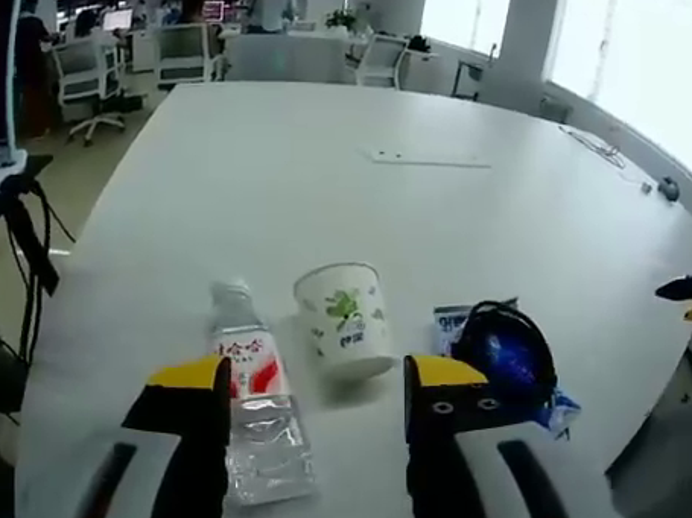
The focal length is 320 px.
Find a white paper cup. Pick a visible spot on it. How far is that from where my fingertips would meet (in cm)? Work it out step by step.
Where the fingertips would meet: pixel (312, 343), depth ≈ 12.4 cm
White paper cup: pixel (336, 296), depth ≈ 22.9 cm
Ahead = object depth − fingertip depth = 22.9 − 12.4 = 10.5 cm
Right of the fingertips ≈ 1.6 cm
Down from the fingertips ≈ 0.6 cm
Straight-line distance = √(ahead² + right² + down²) = √(10.5² + 1.6² + 0.6²) = 10.6 cm
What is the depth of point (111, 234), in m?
0.333
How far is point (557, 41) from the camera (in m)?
1.998
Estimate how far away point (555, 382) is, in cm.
19.5
